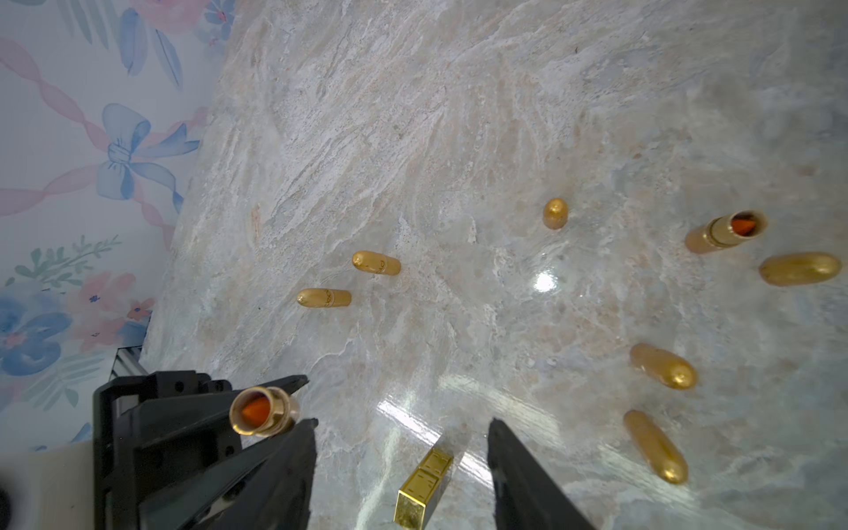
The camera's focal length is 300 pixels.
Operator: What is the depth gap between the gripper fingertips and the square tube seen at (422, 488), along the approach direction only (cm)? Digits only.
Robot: 7.3
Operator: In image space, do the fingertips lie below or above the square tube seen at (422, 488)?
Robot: above
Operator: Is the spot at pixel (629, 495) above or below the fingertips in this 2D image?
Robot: below
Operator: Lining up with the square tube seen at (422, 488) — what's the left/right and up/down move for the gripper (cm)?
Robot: 1.2 right, then 16.3 down
